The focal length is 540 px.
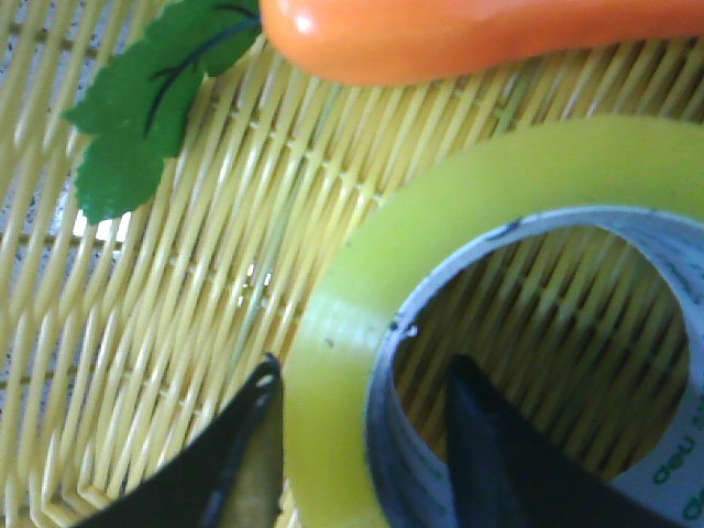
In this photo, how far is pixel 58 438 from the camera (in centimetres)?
15.1

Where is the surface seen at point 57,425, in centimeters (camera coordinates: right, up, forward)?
(-8.2, -4.8, 15.0)

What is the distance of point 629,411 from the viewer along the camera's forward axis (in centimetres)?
14.4

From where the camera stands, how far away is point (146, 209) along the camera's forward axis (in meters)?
0.15

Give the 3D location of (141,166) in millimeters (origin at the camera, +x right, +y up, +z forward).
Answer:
(-53, 21, 133)

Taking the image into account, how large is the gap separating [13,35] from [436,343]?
0.13 meters

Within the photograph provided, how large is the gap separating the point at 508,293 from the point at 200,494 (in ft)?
0.32

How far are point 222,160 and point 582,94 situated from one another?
0.315 feet

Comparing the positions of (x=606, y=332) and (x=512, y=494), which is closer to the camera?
(x=512, y=494)

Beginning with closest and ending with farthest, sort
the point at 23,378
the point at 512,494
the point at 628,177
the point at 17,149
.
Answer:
the point at 512,494
the point at 628,177
the point at 17,149
the point at 23,378

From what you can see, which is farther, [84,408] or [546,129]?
[84,408]

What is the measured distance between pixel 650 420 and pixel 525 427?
0.08m

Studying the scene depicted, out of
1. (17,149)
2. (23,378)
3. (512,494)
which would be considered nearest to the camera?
(512,494)

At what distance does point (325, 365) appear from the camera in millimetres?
98

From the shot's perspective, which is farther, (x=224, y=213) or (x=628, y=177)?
(x=224, y=213)

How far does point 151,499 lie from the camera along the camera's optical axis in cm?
7.2

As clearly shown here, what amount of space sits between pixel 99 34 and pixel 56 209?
0.139ft

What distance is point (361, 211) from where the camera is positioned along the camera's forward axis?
0.15 metres

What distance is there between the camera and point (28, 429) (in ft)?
0.47

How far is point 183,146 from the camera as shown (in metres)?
0.15

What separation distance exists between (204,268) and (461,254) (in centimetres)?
8.4

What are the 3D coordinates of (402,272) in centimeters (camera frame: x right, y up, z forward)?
(0.8, -0.4, 9.6)

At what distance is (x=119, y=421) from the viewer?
0.515 ft
